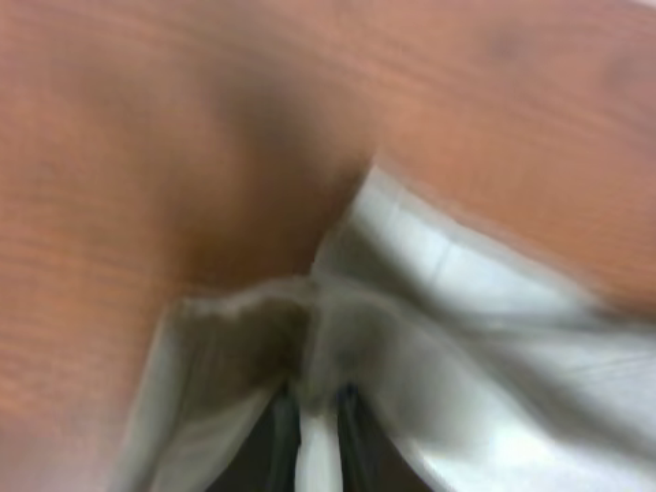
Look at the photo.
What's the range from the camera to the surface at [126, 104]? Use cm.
Approximately 21.8cm
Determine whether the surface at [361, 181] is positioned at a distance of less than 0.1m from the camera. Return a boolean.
False
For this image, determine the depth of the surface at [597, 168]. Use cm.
Approximately 29.3cm
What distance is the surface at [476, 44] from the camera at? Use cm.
Approximately 29.2cm
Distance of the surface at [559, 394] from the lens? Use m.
Approximately 0.245m
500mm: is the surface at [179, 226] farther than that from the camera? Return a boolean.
False
